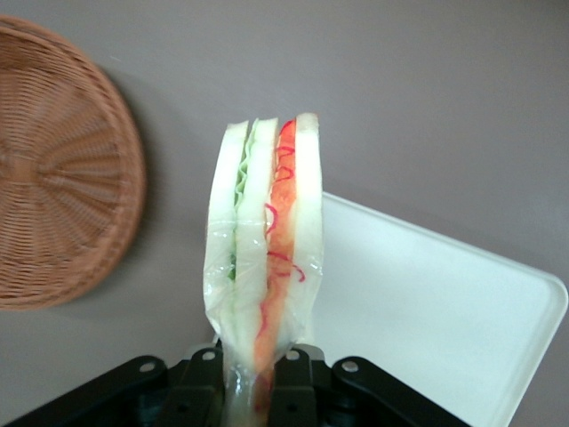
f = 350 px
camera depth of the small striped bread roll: Not in the image.
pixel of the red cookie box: Not in this picture.
wrapped sandwich pixel: (267, 250)
